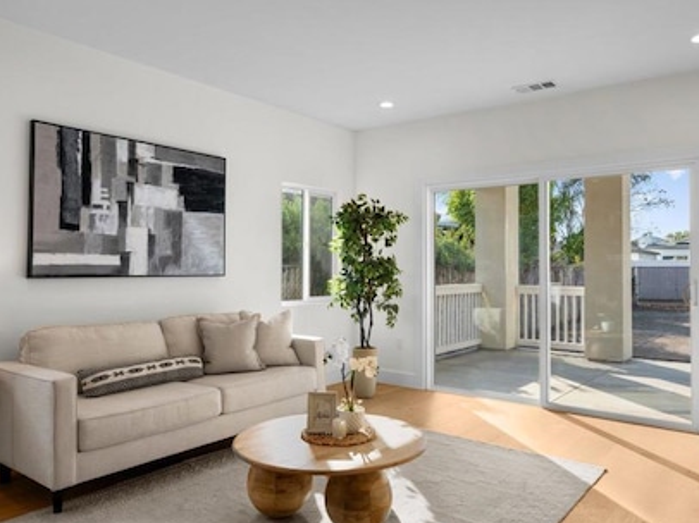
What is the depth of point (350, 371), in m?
2.84
